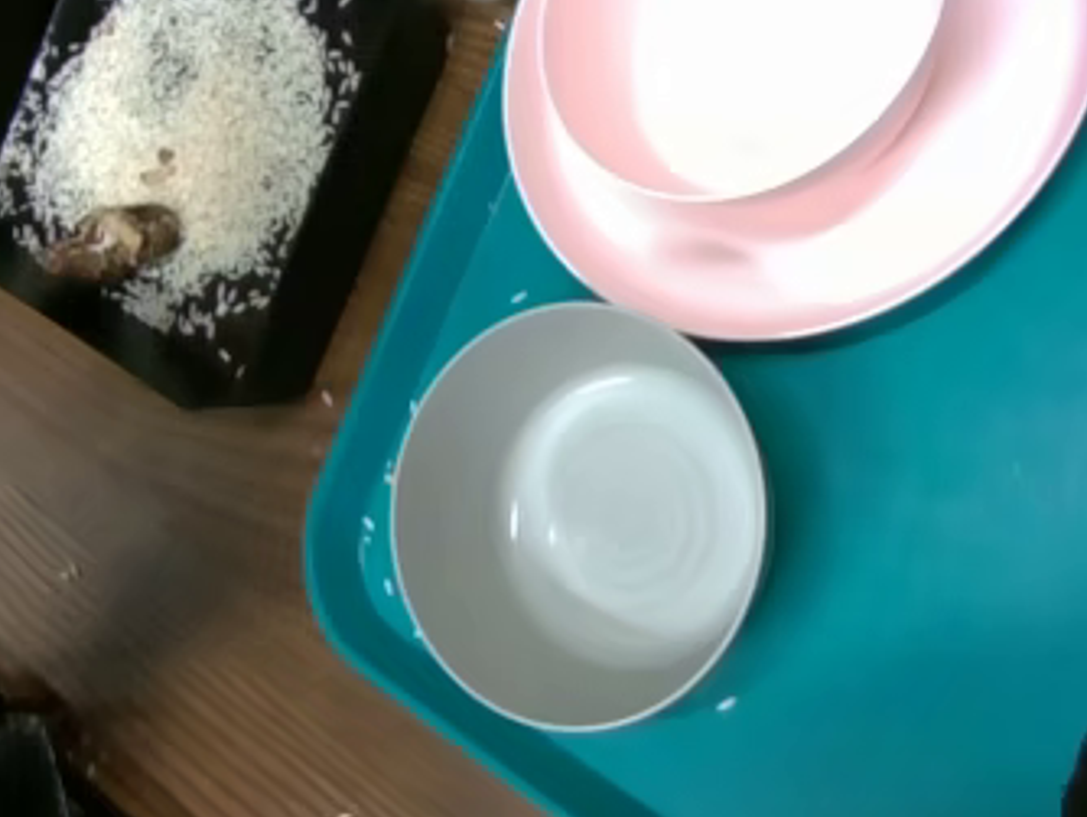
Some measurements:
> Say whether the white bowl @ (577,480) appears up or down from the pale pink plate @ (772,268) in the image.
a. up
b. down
b
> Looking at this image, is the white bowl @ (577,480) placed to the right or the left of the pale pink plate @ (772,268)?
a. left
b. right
a
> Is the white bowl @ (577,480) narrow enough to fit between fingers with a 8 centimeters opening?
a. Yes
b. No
b
